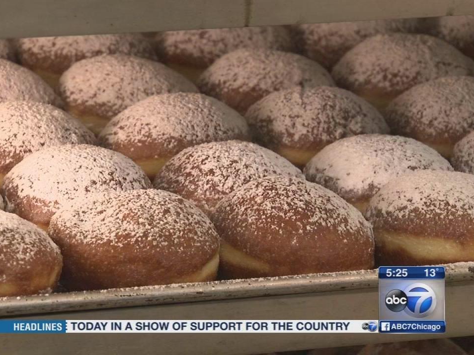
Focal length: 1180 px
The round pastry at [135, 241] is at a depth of 658 millimeters.
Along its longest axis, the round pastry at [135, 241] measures 92 millimeters.
